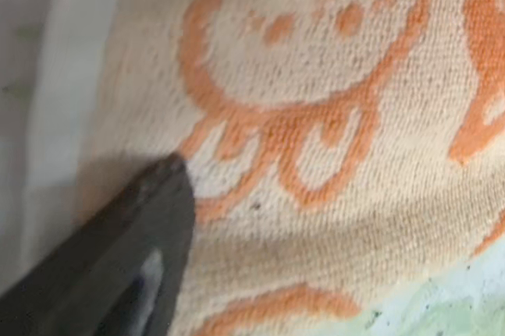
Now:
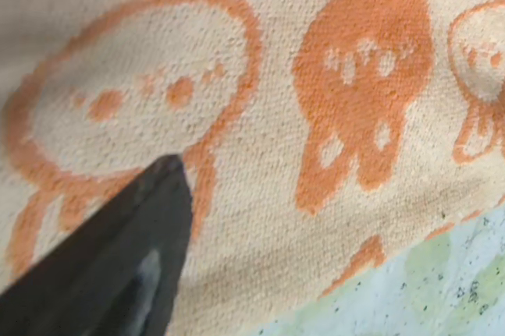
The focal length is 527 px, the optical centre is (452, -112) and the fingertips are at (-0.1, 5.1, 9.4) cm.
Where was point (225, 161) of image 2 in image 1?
[389, 105]
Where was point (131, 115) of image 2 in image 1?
[300, 40]
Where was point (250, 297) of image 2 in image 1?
[403, 246]
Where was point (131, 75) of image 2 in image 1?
out of view
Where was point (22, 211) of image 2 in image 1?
[185, 138]
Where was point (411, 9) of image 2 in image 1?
out of view
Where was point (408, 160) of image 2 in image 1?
out of view
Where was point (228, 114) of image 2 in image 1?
[395, 52]
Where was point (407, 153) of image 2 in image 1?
out of view
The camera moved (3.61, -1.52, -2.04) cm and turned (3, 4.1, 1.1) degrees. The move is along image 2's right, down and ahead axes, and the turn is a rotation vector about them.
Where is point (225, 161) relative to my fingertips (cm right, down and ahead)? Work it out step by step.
In image 1: (389, 105)
Lens distortion: small
Without the rotation = (389, 105) rotated by (-3, -4.1, -1.1) degrees = (353, 142)
Parallax in x = 353 - 225 = 128 px
Pixels from centre = 353 - 452 = -99 px
Depth = (focal length * move right - pixels from centre * move ahead) / parallax = (527 * 3.61 - (-99) * (-2.04)) / 128 = (1902.47 - 201.96) / 128 = 1700.51 / 128 = 13.3 cm
Right of the camera ≈ -5.7 cm
Down from the camera ≈ 6.5 cm
Offset = (right, down, depth) - fingertips = (-5.7, 6.5, 13.3) - (-0.1, 5.1, 9.4) = (-5.6, 1.4, 3.9) cm
Between the fingers? no
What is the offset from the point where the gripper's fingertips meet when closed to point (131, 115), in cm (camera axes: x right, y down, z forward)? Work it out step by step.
In image 1: (300, 40)
Lens distortion: small
Without the rotation = (300, 40) rotated by (-3, -4.1, -1.1) degrees = (259, 78)
Parallax in x = 259 - 131 = 128 px
Pixels from centre = 259 - 452 = -193 px
Depth = (focal length * move right - pixels from centre * move ahead) / parallax = (527 * 3.61 - (-193) * (-2.04)) / 128 = (1902.47 - 393.72) / 128 = 1508.75 / 128 = 11.8 cm
Right of the camera ≈ -7.2 cm
Down from the camera ≈ 4.8 cm
Offset = (right, down, depth) - fingertips = (-7.2, 4.8, 11.8) - (-0.1, 5.1, 9.4) = (-7.1, -0.3, 2.4) cm
Between the fingers? no
